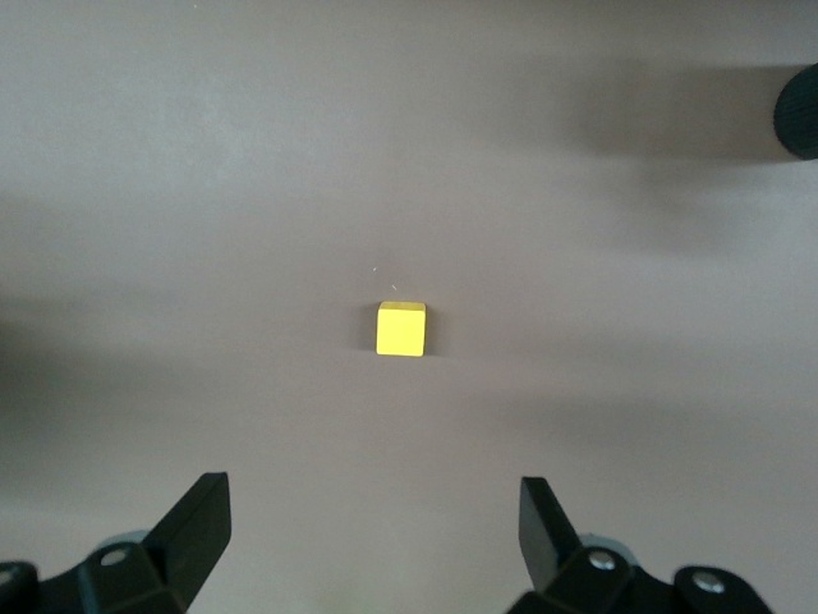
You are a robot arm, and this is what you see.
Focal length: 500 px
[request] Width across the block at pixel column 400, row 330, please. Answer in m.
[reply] About 0.052 m, judging by the image.
